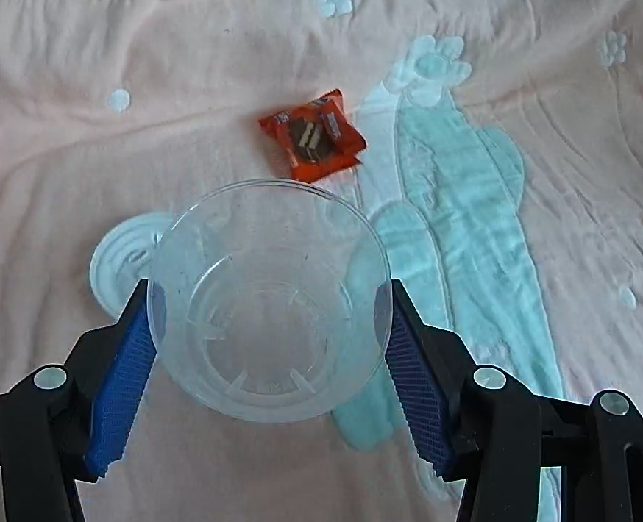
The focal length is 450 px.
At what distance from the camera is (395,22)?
0.381 metres

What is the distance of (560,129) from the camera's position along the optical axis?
0.477 meters

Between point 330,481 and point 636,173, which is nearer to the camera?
point 330,481

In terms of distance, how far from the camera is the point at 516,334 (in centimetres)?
31.5

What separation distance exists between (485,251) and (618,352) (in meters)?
0.149

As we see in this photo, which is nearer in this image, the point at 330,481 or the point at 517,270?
the point at 330,481

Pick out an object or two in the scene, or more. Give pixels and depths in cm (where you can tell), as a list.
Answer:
- white plastic lid (124, 262): 29.7 cm
- clear plastic cup (268, 298)
- orange snack wrapper (313, 142): 37.5 cm

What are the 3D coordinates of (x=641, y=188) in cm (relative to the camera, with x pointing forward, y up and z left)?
(43.9, 6.3, -38.5)

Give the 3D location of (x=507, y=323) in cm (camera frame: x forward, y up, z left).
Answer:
(32.0, -5.1, -14.0)

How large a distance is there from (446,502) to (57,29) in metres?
0.449

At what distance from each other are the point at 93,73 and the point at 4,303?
20.9cm

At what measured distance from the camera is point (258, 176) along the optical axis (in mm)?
374

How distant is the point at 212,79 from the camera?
376mm

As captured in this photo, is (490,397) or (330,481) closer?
(490,397)

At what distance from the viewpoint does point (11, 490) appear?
4.7 centimetres

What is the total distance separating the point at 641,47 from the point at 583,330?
1.232ft

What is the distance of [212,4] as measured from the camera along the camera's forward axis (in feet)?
1.071

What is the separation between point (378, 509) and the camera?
0.233m
